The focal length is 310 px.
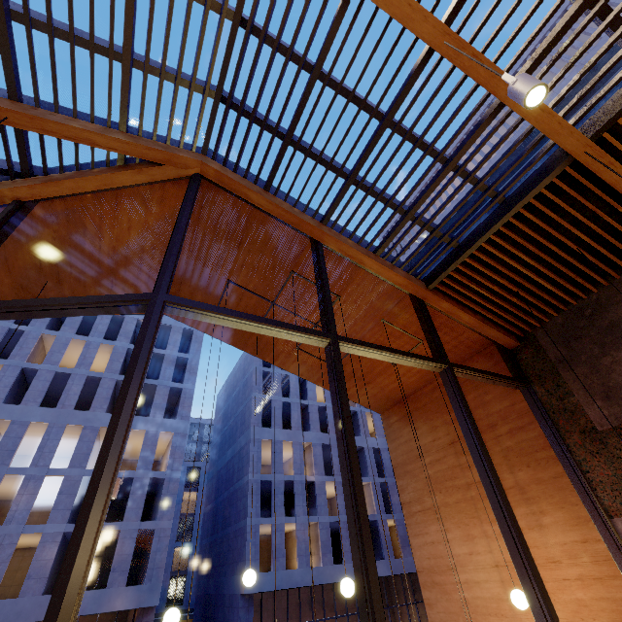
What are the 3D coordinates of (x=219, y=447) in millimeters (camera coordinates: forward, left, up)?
(35969, 10622, -15793)

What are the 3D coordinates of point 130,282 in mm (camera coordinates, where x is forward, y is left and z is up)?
(6324, 3666, 583)

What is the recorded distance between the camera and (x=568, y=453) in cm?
471

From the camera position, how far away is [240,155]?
4578 millimetres

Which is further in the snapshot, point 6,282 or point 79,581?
point 6,282

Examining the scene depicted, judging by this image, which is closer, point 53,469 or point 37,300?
point 37,300

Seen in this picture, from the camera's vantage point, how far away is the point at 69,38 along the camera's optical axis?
3.25 metres

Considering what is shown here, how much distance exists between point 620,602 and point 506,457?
6.46ft

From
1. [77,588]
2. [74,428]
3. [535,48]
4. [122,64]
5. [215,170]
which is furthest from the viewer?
[74,428]

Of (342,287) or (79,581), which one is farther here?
(342,287)

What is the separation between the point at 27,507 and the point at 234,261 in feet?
76.2

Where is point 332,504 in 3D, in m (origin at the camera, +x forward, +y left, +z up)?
(33.97, -2.39, -21.18)

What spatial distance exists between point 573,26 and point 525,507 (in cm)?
2365

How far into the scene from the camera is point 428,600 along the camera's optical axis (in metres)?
6.18

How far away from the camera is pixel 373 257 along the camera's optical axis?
5188 mm

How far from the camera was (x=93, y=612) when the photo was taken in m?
17.1

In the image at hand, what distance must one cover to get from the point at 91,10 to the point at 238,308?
190 inches

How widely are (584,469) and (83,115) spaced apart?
8.45 meters

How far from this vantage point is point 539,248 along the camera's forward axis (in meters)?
4.81

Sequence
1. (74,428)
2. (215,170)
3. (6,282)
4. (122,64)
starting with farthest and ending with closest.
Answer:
(74,428)
(6,282)
(215,170)
(122,64)

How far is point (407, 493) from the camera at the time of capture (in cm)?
724

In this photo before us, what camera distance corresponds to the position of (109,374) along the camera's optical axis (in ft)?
81.1

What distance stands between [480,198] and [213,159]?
3.94 m
